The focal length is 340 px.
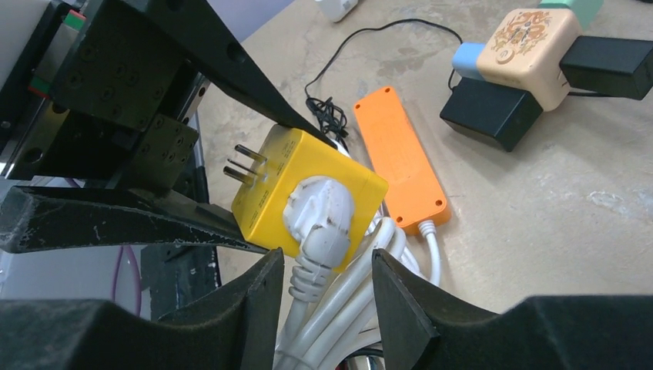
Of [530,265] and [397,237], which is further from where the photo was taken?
[530,265]

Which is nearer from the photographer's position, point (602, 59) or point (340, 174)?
point (340, 174)

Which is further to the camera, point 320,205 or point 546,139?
point 546,139

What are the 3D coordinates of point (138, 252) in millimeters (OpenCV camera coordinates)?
(-291, 94, 497)

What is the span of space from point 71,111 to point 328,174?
110mm

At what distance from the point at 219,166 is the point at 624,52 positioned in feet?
1.494

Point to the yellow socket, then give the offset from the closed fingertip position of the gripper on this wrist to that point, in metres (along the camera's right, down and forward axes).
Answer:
(308, 154), offset (-0.009, -0.043, 0.009)

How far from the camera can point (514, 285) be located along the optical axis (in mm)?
260

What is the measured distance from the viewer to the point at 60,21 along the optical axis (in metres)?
0.108

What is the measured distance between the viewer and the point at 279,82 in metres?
0.506

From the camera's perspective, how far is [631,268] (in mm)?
231

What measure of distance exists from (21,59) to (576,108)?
365 millimetres

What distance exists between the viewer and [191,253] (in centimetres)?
43.7

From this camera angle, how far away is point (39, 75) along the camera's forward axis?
0.107 metres

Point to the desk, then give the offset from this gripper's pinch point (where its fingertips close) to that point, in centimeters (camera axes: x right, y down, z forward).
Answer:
(539, 200), offset (17.4, -1.7, 12.7)

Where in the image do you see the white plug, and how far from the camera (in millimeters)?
(319, 212), 145 millimeters

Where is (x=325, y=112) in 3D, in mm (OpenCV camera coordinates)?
(-9, -97, 422)

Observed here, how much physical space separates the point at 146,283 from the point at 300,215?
15.94 inches

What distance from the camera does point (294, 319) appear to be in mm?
143

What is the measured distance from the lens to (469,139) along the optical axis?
32.6cm
